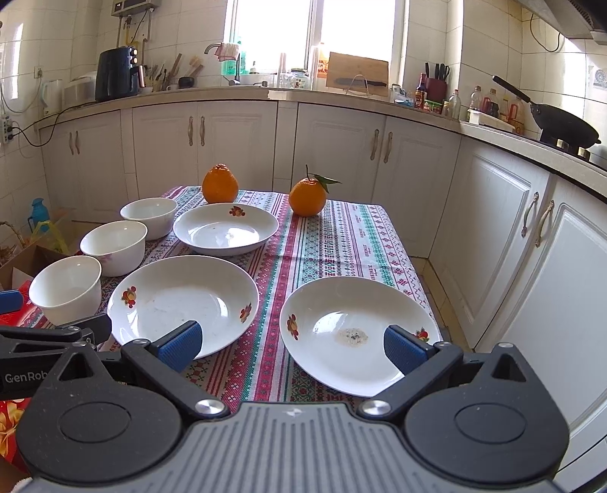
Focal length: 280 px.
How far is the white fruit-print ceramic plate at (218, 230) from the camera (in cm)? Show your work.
True size: about 17.8 cm
Edges: (173, 229), (277, 229)
Size in the image = 277 - 173 = 104 px
Depth = focal length * true size / size in the image = 280 * 17.8 / 104 = 47.9 cm
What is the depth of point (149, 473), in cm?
3.4
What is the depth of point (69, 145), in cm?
118.4
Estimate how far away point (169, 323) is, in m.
0.30
